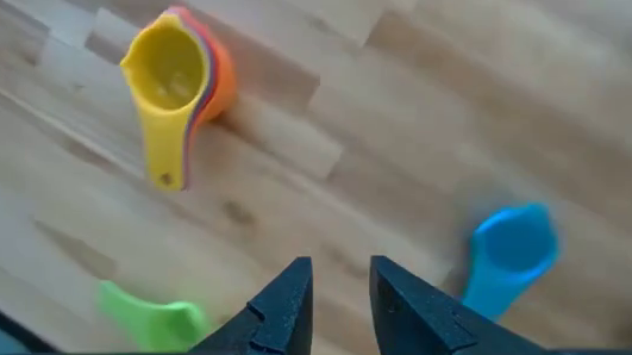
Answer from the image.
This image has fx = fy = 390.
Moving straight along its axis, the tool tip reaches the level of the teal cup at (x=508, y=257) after 19.3 centimetres.
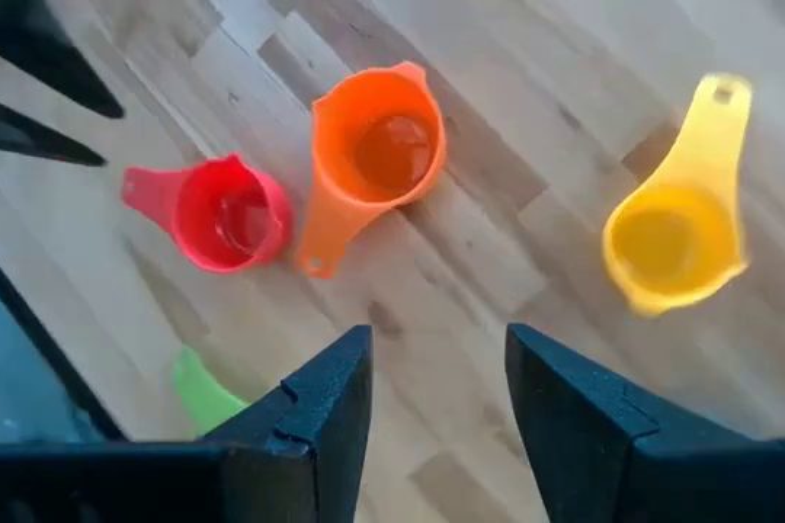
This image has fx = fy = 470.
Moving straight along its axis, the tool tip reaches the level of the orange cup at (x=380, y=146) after 25.7 centimetres.
